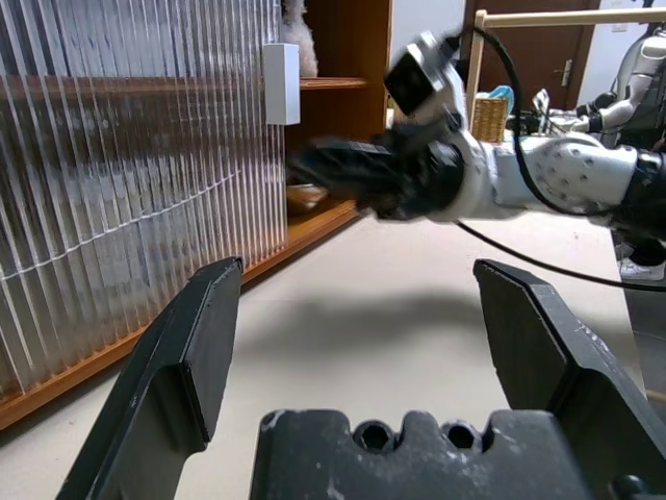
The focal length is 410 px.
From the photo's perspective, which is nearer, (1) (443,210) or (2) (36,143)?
(2) (36,143)

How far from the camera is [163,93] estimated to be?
242 millimetres

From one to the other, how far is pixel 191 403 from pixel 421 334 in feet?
0.790

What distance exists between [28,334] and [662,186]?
0.405m

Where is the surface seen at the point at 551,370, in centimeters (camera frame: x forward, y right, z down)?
(7.4, 4.0, 2.2)

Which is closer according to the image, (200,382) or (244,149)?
(200,382)

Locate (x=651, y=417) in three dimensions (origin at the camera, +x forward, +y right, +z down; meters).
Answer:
(0.061, 0.049, 0.026)

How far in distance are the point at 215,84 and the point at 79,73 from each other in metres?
0.089

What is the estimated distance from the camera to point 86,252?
0.221 m

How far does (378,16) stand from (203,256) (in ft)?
1.192

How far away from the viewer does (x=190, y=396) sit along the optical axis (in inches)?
2.78

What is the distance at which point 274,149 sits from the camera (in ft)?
1.099

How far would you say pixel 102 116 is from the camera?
0.704 ft

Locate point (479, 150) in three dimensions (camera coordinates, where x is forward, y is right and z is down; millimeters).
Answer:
(307, 110, -75)

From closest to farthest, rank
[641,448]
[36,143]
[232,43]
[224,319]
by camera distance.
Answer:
[641,448]
[224,319]
[36,143]
[232,43]

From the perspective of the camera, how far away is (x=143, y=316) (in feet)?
0.856

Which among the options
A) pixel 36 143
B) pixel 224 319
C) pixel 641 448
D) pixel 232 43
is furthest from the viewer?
pixel 232 43

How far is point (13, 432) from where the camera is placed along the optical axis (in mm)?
208

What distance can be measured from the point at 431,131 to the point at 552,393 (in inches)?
9.32

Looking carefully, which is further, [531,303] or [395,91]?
[395,91]

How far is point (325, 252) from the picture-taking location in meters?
0.425

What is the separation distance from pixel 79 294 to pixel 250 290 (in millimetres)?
147

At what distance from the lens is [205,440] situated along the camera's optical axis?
77 millimetres
